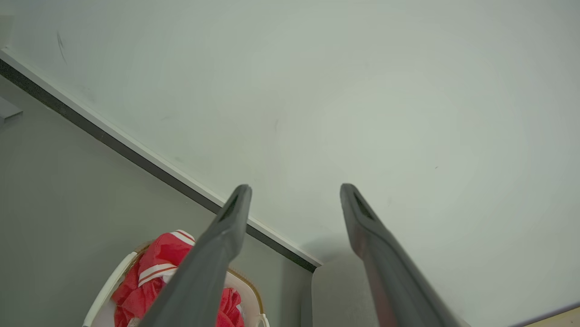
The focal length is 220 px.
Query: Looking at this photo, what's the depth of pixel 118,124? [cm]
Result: approx. 55.8 centimeters
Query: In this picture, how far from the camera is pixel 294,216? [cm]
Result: approx. 73.6 centimeters
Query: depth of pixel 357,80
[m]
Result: approx. 0.492 meters
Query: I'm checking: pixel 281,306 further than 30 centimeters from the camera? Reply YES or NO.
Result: YES
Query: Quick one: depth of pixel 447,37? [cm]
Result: approx. 43.8 centimeters
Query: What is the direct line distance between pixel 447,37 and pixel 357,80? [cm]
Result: approx. 19.5 centimeters
